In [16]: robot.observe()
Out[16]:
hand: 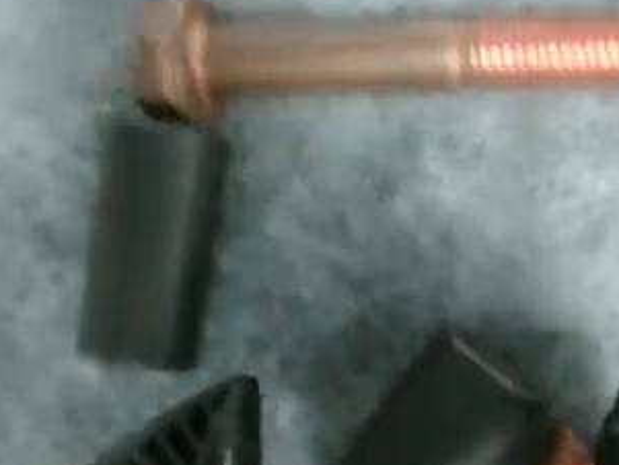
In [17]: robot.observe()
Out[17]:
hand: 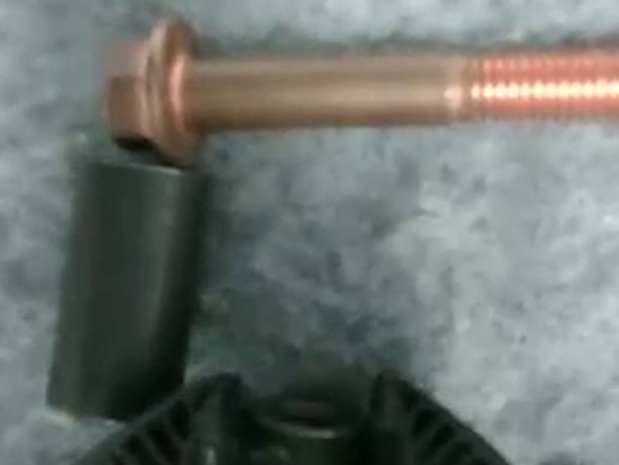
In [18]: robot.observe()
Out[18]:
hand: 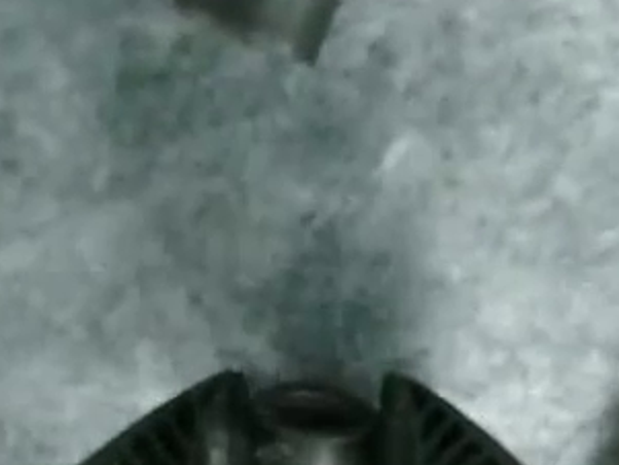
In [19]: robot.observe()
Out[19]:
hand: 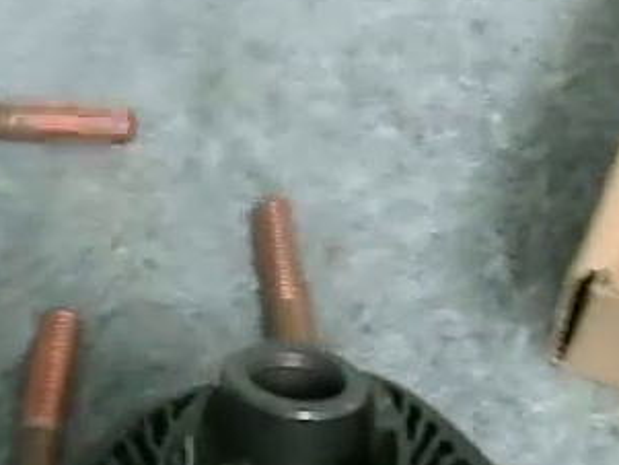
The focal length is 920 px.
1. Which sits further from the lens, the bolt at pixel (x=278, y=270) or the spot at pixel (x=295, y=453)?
Looking at the spot at pixel (x=295, y=453) and the bolt at pixel (x=278, y=270), the one further back is the bolt at pixel (x=278, y=270).
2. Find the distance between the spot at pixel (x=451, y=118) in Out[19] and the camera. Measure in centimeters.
Relative to the camera, the spot at pixel (x=451, y=118) in Out[19] sits at a depth of 23.9 cm.
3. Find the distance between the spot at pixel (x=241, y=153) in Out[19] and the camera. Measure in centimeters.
The camera is separated from the spot at pixel (x=241, y=153) in Out[19] by 23.7 cm.
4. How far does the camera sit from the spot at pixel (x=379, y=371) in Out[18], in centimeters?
The spot at pixel (x=379, y=371) in Out[18] is at a depth of 12.4 cm.
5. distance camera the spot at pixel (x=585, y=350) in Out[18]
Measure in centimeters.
The camera sees the spot at pixel (x=585, y=350) in Out[18] at a depth of 12.0 cm.
